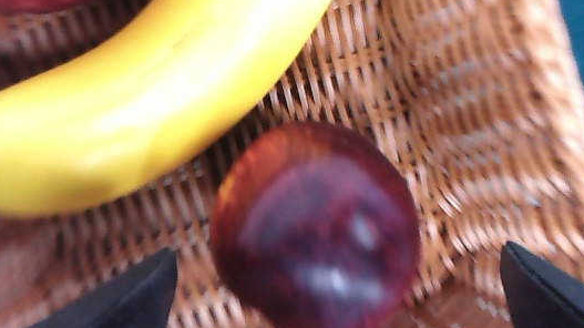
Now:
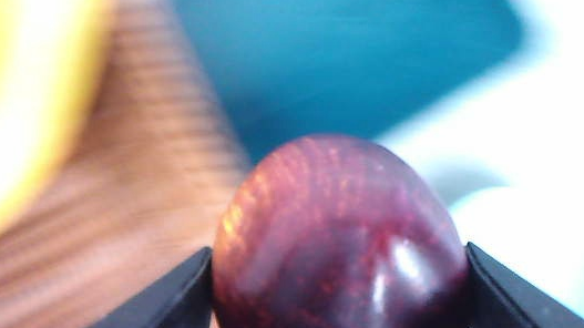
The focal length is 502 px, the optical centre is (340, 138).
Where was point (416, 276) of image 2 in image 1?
moved
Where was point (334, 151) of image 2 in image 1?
moved
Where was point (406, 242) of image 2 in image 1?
moved
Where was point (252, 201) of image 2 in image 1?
moved
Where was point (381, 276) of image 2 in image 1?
moved
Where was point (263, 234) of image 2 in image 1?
moved
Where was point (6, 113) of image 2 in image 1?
out of view
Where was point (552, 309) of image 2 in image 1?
on the gripper
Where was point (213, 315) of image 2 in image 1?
on the gripper
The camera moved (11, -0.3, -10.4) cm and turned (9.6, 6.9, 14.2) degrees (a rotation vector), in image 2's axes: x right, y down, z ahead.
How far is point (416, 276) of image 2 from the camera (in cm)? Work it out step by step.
Match in image 1: it moved, so can't triangulate
Estimated depth ~ 9.5 cm
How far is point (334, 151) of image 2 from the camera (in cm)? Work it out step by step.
Match in image 1: it moved, so can't triangulate
Estimated depth ~ 11.1 cm
